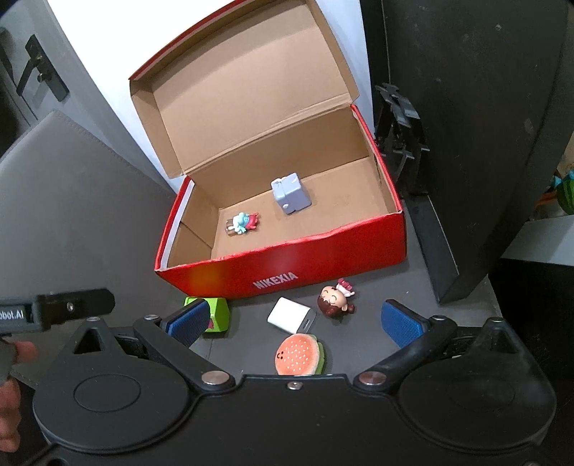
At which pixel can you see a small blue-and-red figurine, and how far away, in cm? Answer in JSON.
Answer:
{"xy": [243, 222], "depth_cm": 44.9}

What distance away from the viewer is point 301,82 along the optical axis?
35.3cm

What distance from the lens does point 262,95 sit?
14.66 inches

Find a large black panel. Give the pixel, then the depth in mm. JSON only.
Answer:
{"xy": [466, 125], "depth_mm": 203}

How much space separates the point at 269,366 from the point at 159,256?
0.692ft

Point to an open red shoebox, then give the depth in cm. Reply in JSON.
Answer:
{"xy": [287, 272], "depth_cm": 31.8}

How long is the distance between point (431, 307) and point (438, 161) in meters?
0.174

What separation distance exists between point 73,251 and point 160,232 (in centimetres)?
17.0

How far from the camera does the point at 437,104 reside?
9.85 inches

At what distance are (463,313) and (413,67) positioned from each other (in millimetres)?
309

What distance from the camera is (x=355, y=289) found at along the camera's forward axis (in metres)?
0.321

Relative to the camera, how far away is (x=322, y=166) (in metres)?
0.450

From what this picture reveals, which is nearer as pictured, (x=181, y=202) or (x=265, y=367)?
(x=265, y=367)

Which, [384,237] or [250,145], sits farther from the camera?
[250,145]

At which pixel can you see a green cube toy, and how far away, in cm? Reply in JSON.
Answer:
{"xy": [217, 315], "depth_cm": 34.0}

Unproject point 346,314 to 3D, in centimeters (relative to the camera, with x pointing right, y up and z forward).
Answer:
(5.9, -9.4, 30.5)

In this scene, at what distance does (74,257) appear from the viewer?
0.276m

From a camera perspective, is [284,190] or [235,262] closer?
[235,262]

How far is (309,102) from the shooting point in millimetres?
365

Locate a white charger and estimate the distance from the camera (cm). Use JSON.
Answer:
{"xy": [291, 315], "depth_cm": 31.3}

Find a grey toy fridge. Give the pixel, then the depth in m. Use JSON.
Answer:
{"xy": [290, 192], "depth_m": 0.403}

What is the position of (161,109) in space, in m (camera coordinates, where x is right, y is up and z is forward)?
(-0.246, 0.230, 0.408)

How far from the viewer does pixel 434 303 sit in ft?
0.874
